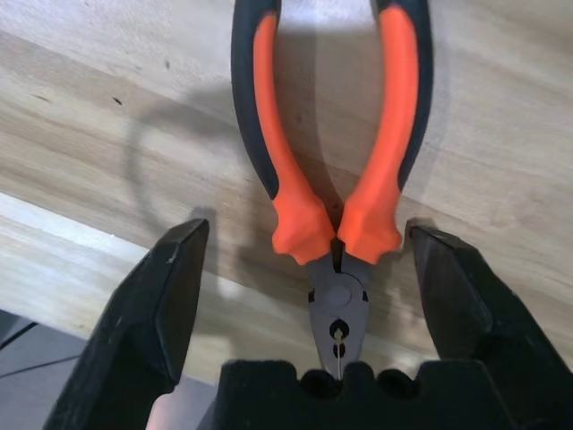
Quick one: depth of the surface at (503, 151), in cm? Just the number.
12.4
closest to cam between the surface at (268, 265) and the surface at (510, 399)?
surface at (510, 399)
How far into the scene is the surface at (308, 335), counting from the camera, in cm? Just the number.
14.9
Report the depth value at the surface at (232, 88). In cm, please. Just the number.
11.2
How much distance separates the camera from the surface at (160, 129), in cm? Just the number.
12.6
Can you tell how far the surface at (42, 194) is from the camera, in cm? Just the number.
13.6
